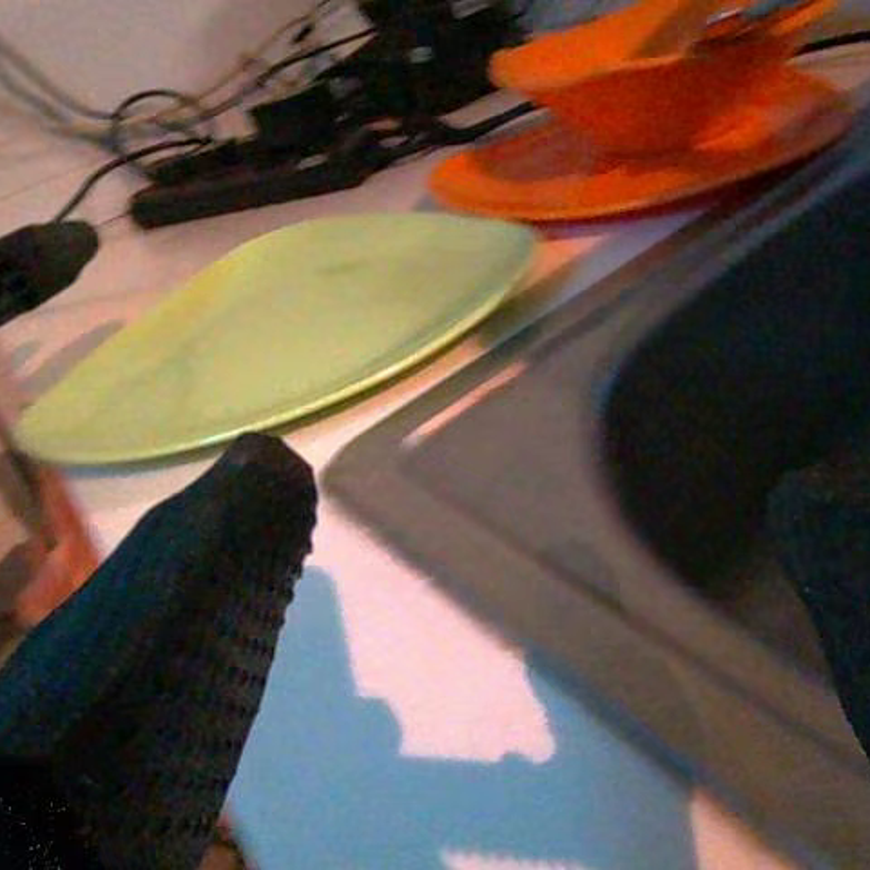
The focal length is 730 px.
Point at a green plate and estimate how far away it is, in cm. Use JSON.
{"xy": [287, 325], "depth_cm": 34.1}
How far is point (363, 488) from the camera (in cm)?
22.7
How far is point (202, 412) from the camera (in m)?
0.29
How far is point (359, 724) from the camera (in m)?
0.16
